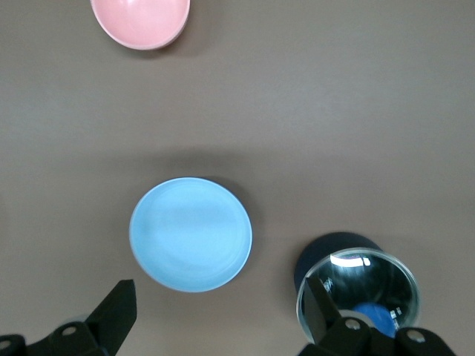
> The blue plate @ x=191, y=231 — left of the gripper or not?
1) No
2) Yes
2) Yes
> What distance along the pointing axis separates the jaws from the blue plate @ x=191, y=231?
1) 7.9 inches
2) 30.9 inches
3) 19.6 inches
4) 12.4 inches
4) 12.4 inches
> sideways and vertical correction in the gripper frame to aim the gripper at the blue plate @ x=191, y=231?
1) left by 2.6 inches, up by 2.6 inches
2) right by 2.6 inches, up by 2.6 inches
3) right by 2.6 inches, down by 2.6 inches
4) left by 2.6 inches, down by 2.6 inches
4) left by 2.6 inches, down by 2.6 inches
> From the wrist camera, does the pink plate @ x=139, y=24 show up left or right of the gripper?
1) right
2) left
2) left
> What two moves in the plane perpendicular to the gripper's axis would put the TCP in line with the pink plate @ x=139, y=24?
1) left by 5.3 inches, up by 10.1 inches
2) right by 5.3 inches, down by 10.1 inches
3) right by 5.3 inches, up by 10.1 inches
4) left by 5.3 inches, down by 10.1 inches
1) left by 5.3 inches, up by 10.1 inches
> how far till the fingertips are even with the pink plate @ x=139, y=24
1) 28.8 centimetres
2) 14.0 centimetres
1) 28.8 centimetres
